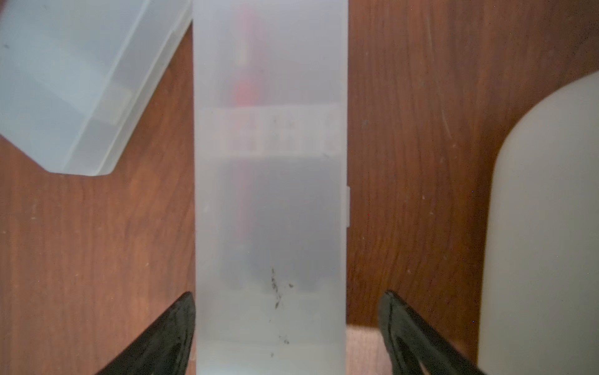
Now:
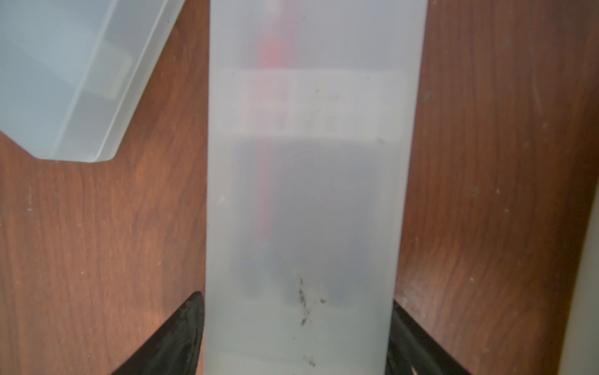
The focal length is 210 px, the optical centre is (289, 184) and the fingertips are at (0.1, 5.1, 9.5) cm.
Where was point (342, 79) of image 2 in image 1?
[298, 111]
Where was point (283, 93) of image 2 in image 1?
[253, 123]
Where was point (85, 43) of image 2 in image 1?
[96, 82]
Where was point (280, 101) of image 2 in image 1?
[251, 129]
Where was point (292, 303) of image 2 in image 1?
[267, 291]
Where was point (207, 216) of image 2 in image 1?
[195, 223]
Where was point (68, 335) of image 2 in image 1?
[59, 334]
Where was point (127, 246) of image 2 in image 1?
[119, 250]
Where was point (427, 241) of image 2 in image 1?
[371, 239]
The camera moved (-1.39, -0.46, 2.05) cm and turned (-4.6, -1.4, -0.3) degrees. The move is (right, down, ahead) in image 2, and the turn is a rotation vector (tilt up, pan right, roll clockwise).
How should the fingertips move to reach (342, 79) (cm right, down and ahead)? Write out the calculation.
Match in image 1: (298, 111)
Lens distortion: small
Without the rotation = (298, 111) rotated by (4.6, 1.4, 0.3) degrees = (304, 91)
Parallax in x = 304 − 342 = -38 px
Pixels from centre = 304 − 289 = 15 px
Depth = (focal length × move right − pixels from centre × move ahead) ÷ parallax = (210 × (-1.39) − 15 × 2.05) ÷ (-38) = (-291.9 − 30.75) ÷ (-38) = -322.65 ÷ (-38) = 8.5 cm
Right of the camera ≈ 2.2 cm
Down from the camera ≈ -3.9 cm
From the fingertips = (right, down, depth) − fingertips = (2.2, -3.9, 8.5) − (0.1, 5.1, 9.5) = (2.1, -9.0, -1.0) cm
Between the fingers? no
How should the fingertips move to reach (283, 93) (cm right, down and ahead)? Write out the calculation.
Match in image 1: (253, 123)
Lens distortion: small
Without the rotation = (253, 123) rotated by (4.6, 1.4, 0.3) degrees = (258, 104)
Parallax in x = 258 − 283 = -25 px
Pixels from centre = 258 − 289 = -31 px
Depth = (focal length × move right − pixels from centre × move ahead) ÷ parallax = (210 × (-1.39) − (-31) × 2.05) ÷ (-25) = (-291.9 − (-63.55)) ÷ (-25) = -228.35 ÷ (-25) = 9.1 cm
Right of the camera ≈ -0.2 cm
Down from the camera ≈ -3.7 cm
From the fingertips = (right, down, depth) − fingertips = (-0.2, -3.7, 9.1) − (0.1, 5.1, 9.5) = (-0.3, -8.8, -0.4) cm
Between the fingers? no
